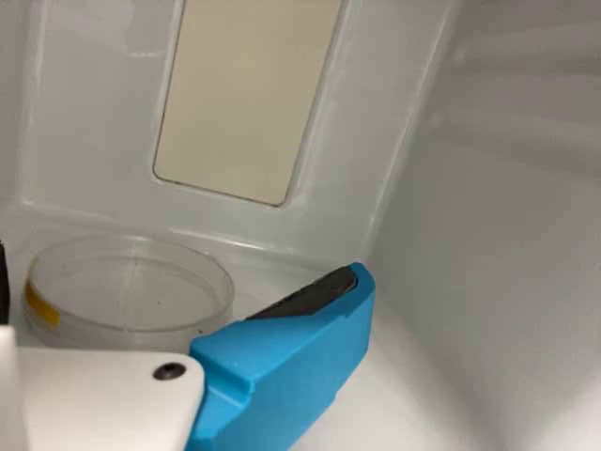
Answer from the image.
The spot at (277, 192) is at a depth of 30.3 cm.
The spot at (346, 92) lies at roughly 28.6 cm from the camera.
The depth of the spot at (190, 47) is 26.8 cm.
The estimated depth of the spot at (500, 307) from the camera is 20.7 cm.
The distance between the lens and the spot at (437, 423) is 19.7 cm.
